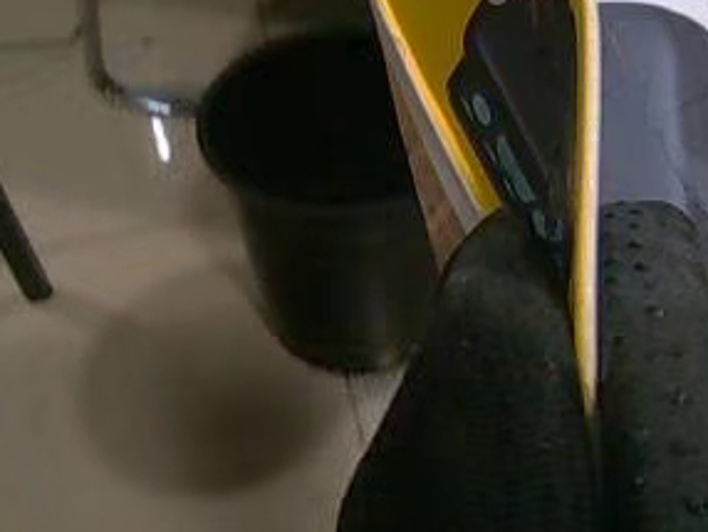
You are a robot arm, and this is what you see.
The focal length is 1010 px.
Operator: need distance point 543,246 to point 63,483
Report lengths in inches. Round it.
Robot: My estimate is 37 in.
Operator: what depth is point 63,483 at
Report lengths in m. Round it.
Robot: About 0.96 m.
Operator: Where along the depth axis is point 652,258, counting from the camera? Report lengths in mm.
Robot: Its depth is about 81 mm.
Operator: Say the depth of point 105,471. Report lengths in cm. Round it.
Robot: I'd estimate 96 cm.
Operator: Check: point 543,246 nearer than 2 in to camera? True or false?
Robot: False
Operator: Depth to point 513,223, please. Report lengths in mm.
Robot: Estimated at 94 mm.
